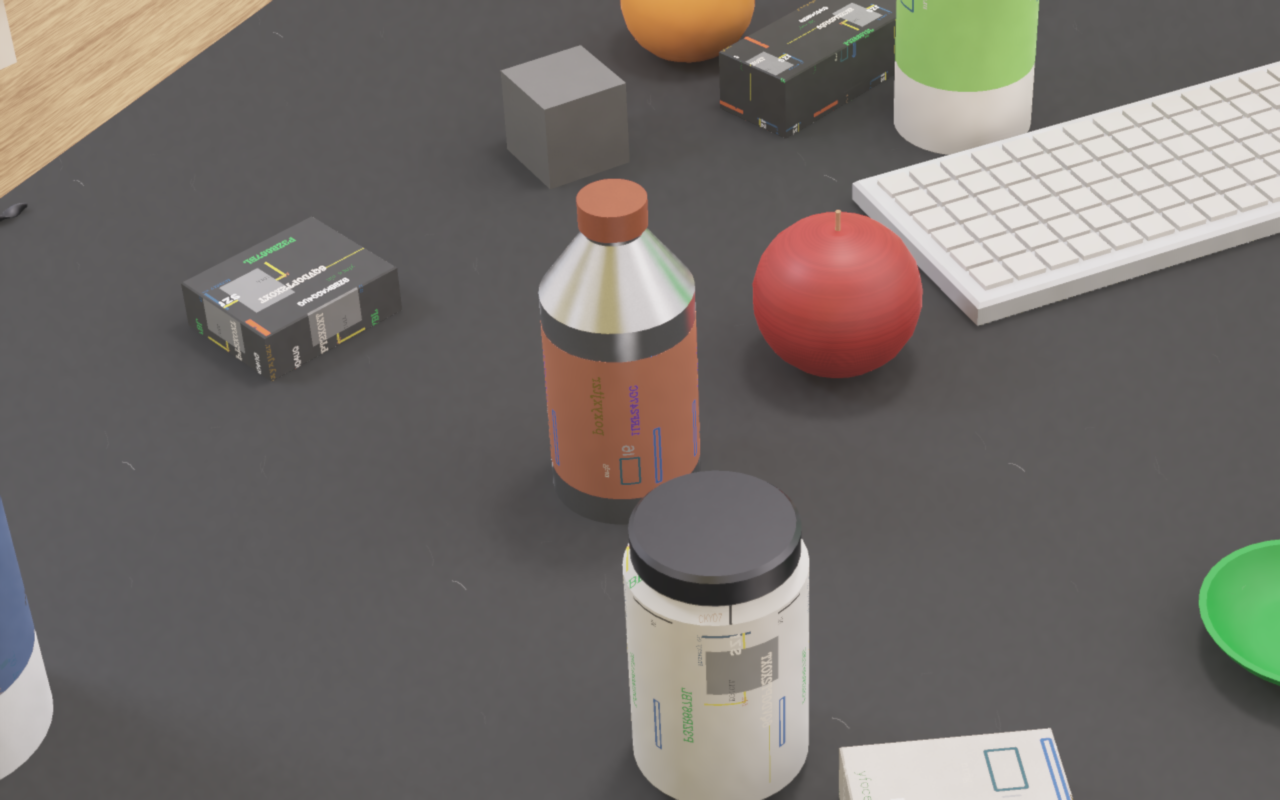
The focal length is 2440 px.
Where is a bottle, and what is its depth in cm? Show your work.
Position in the image: (618, 358)
Edges: (543, 354), (696, 348)
Size in pixels = √((696 − 543)² + (354 − 348)²) = 153 px
True size ≈ 6.7 cm
Distance = focal length × true size ÷ size in pixels = 2440 × 6.7 ÷ 153 = 106.8 cm
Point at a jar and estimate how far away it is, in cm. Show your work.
Position in the image: (718, 637)
Edges: (627, 635), (808, 635)
Size in pixels = 808 − 627 = 181 px
True size ≈ 6.8 cm
Distance = focal length × true size ÷ size in pixels = 2440 × 6.8 ÷ 181 = 91.7 cm
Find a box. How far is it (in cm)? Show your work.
Position in the image: (292, 297)
Edges: (211, 339), (376, 255)
Size in pixels = √((376 − 211)² + (339 − 255)²) = 185 px
True size ≈ 9.2 cm
Distance = focal length × true size ÷ size in pixels = 2440 × 9.2 ÷ 185 = 121.3 cm
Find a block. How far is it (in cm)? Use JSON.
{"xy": [565, 116], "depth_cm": 130.2}
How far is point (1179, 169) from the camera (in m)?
1.282
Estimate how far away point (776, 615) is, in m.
0.899
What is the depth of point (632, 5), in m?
1.395
